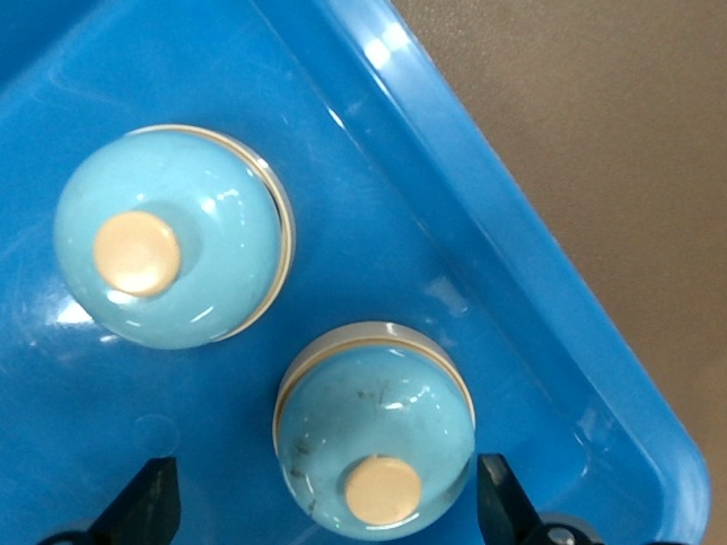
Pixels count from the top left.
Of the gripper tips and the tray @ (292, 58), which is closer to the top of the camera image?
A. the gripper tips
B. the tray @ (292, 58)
B.
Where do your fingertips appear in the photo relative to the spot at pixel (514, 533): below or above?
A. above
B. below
A.
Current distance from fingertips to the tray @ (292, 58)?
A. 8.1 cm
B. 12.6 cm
B.
